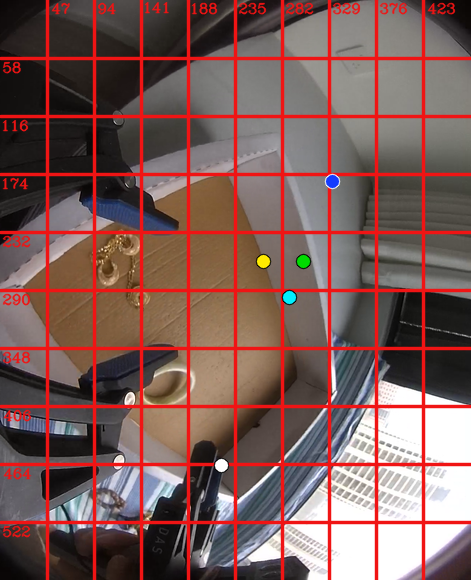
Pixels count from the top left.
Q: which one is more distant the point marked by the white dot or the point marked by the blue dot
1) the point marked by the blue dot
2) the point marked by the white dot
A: 1) the point marked by the blue dot
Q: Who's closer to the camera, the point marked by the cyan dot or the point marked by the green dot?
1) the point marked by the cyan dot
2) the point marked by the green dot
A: 2) the point marked by the green dot
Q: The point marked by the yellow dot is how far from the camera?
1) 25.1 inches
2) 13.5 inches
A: 2) 13.5 inches
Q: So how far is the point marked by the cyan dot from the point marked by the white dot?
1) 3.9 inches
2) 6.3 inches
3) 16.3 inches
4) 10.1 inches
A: 4) 10.1 inches
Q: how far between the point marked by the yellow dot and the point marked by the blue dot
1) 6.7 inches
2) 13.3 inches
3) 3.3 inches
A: 2) 13.3 inches
